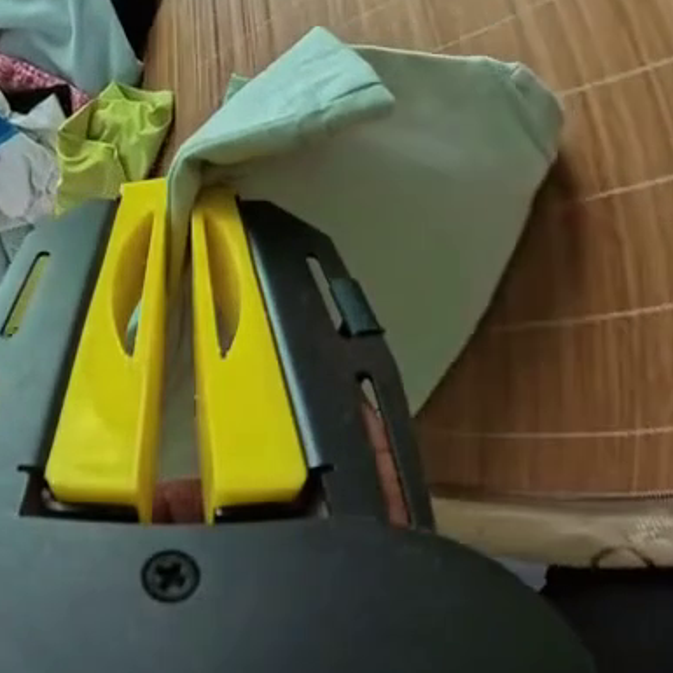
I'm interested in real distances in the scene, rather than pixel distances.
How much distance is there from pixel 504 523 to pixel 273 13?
0.523 m

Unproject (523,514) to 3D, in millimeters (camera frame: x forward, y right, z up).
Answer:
(335, 133, -124)

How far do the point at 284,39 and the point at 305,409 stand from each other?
1.614 feet

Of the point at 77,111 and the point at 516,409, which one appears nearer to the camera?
the point at 516,409

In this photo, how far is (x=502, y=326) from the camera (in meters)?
0.344

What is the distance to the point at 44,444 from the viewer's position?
2.41 inches

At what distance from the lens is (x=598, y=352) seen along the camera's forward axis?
30.7cm

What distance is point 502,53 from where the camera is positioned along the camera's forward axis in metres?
0.327

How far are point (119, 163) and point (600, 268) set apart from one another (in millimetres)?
580

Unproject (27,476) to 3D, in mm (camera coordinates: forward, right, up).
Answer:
(57, -40, -21)

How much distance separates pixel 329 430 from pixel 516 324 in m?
0.292

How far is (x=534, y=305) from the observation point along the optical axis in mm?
331

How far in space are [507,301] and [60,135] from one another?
60.3cm

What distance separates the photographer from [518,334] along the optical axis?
33.7cm

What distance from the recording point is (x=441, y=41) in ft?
1.160

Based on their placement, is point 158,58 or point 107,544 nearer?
point 107,544

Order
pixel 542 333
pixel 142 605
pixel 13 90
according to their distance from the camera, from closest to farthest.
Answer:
1. pixel 142 605
2. pixel 542 333
3. pixel 13 90

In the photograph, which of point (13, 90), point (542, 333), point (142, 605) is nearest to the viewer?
point (142, 605)

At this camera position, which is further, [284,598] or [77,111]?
[77,111]

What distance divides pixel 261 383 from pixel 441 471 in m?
0.318

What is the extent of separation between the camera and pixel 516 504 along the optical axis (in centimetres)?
33.7

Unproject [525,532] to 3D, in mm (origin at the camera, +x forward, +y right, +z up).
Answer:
(337, 137, -138)

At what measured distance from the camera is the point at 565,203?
0.314m
